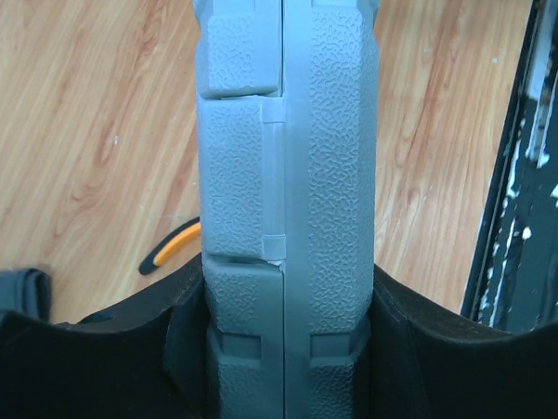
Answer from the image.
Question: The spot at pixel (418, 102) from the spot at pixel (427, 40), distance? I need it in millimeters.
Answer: About 63 millimeters, straight-line.

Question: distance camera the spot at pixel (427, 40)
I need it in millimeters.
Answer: About 326 millimeters from the camera.

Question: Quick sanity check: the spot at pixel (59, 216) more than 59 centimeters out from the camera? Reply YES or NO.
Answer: NO

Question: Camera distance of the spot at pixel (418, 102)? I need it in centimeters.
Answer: About 31.6 centimeters.

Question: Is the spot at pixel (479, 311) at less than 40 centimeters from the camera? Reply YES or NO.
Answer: YES

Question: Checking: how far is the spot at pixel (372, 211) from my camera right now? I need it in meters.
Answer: It's about 0.093 meters away.

